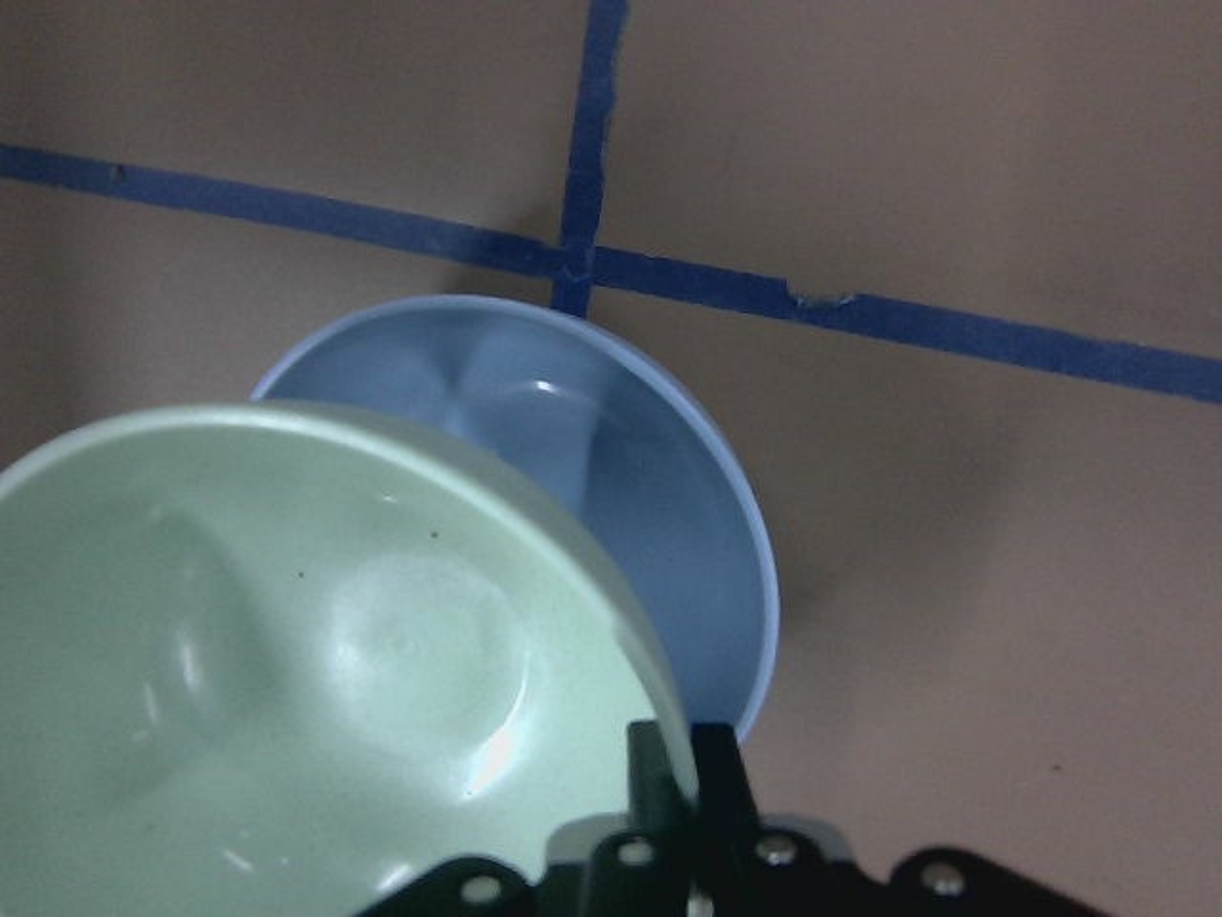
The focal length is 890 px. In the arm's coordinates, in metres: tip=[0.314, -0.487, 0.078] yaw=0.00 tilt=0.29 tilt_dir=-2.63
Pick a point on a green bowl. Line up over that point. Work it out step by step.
Green bowl: pixel (327, 669)
Where the gripper would land: (733, 607)
Gap right in the picture ~ -0.078 m
Gap up in the picture ~ 0.006 m, ignoring height (the point only appears below the landing spot because of the viewpoint)
Picture right, in the arm's axes = (cos(yaw), sin(yaw)) = (cos(0.00), sin(0.00)) = (1.000, 0.000)
Picture up, in the arm's axes = (-sin(yaw), cos(yaw)) = (0.000, 1.000)
Move = gap right * picture right + gap up * picture up = -0.078 * (1.000, 0.000) + 0.006 * (0.000, 1.000) = (-0.078, 0.006) m
Target = tip + move = (0.314, -0.487) + (-0.078, 0.006) = (0.236, -0.481) m
Distance to move = sqrt((-0.078)**2 + 0.006**2) = 0.078 m
Lined up already (within 0.02 m)? 0.078 >= 0.02, so no
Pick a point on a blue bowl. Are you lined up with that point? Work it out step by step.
Blue bowl: pixel (631, 461)
Where the gripper would land: (733, 607)
Gap right in the picture ~ -0.027 m
Gap up in the picture ~ 0.037 m
Picture right, in the arm's axes = (cos(yaw), sin(yaw)) = (cos(0.00), sin(0.00)) = (1.000, 0.000)
Picture up, in the arm's axes = (-sin(yaw), cos(yaw)) = (0.000, 1.000)
Move = gap right * picture right + gap up * picture up = -0.027 * (1.000, 0.000) + 0.037 * (0.000, 1.000) = (-0.027, 0.037) m
Target = tip + move = (0.314, -0.487) + (-0.027, 0.037) = (0.287, -0.450) m
Distance to move = sqrt((-0.027)**2 + 0.037**2) = 0.046 m
Lined up (within 0.02 m)? 0.046 >= 0.02, so no
